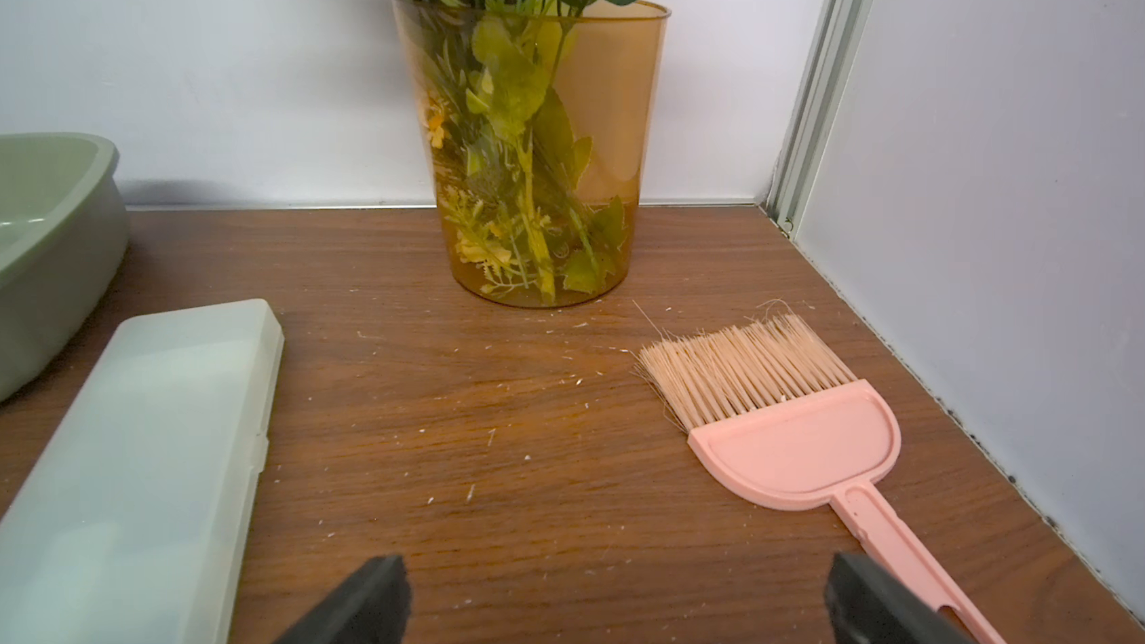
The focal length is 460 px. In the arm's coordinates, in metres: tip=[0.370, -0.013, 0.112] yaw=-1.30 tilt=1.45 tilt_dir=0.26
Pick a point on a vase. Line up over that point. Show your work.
Vase: pixel (534, 161)
Spot straight below the gripper: below the picture
Offset right in the picture: about -0.038 m
Offset up in the picture: about 0.226 m
Picture right, in the arm's axes = (cos(yaw), sin(yaw)) = (cos(-1.30), sin(-1.30)) = (0.267, -0.964)
Picture up, in the arm's axes = (-sin(yaw), cos(yaw)) = (0.964, 0.267)
Move = offset right * picture right + offset up * picture up = -0.038 * (0.267, -0.964) + 0.226 * (0.964, 0.267) = (0.208, 0.097) m
Target = tip + move = (0.370, -0.013) + (0.208, 0.097) = (0.578, 0.084) m
Length of the move = sqrt(0.208^2 + 0.097^2) = 0.230 m
Lined up to begin with (within 0.02 m)? 0.230 >= 0.02, so no
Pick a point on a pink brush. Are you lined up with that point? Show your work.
Pink brush: pixel (795, 451)
Spot straight below the gripper: below the picture
Offset right in the picture: about 0.105 m
Offset up in the picture: about 0.110 m
Picture right, in the arm's axes = (cos(yaw), sin(yaw)) = (cos(-1.30), sin(-1.30)) = (0.267, -0.964)
Picture up, in the arm's axes = (-sin(yaw), cos(yaw)) = (0.964, 0.267)
Move = offset right * picture right + offset up * picture up = 0.105 * (0.267, -0.964) + 0.110 * (0.964, 0.267) = (0.134, -0.072) m
Target = tip + move = (0.370, -0.013) + (0.134, -0.072) = (0.504, -0.085) m
Length of the move = sqrt(0.134^2 + (-0.072)^2) = 0.152 m
Lined up (within 0.02 m)? 0.152 >= 0.02, so no
